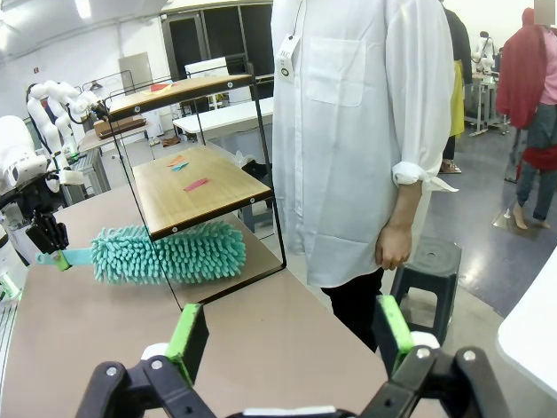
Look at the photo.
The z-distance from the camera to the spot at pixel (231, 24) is 626 cm.
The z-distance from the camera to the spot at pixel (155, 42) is 540 cm.
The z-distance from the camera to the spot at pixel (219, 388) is 37 cm.
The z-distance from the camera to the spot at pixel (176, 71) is 593 cm.
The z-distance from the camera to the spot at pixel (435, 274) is 112 cm.
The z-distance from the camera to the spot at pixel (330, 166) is 65 cm.
